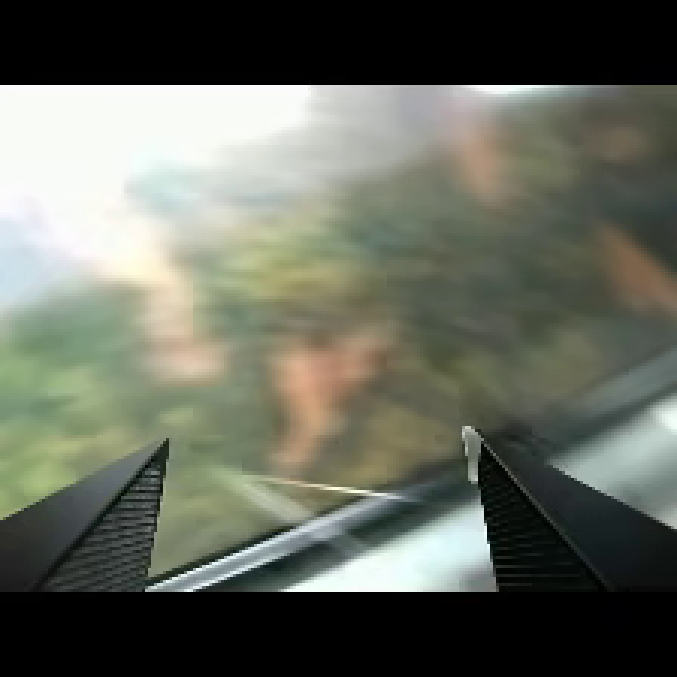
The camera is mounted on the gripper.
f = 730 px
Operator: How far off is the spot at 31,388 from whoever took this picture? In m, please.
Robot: Roughly 0.355 metres from the viewpoint.
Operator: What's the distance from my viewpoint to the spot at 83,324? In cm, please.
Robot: Roughly 36.5 centimetres from the viewpoint.
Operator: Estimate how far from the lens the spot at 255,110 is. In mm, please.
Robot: It's about 403 millimetres away.
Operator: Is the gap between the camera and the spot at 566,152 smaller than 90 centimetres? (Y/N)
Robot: Y
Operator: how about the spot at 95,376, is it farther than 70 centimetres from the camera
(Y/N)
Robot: N
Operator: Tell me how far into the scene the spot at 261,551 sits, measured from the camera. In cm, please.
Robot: It's about 42.8 centimetres away.
